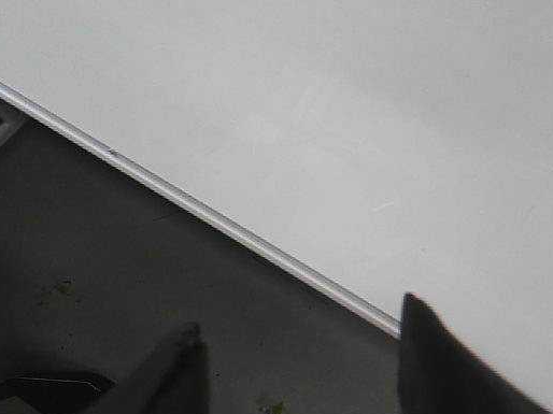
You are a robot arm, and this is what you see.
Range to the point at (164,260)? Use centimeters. 102.4 cm
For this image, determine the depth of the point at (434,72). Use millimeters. 342 mm
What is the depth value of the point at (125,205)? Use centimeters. 105.7 cm
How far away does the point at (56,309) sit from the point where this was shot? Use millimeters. 986 mm
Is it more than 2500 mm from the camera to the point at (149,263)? No
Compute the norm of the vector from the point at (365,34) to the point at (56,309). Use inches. 33.0 in
